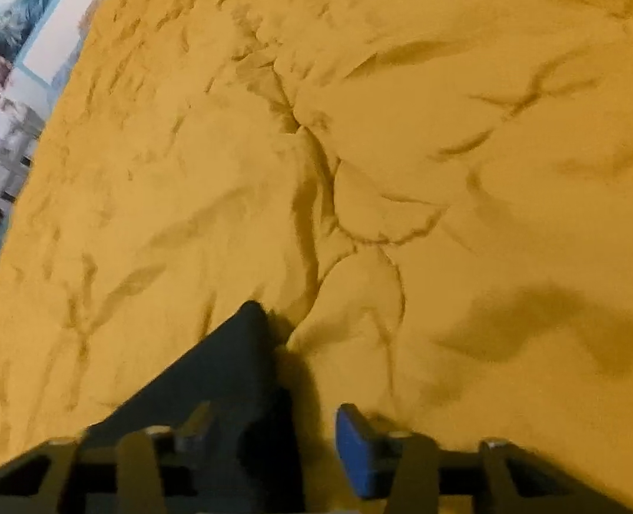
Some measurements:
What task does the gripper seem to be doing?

It seems to be handling or folding a piece of black cloth on a yellow cover.

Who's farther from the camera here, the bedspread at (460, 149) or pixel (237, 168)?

pixel (237, 168)

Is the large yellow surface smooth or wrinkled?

It is wrinkled, with creases running across it.

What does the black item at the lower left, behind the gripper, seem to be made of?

Soft fabric

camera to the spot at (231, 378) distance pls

167 mm

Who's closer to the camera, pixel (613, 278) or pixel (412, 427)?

pixel (613, 278)

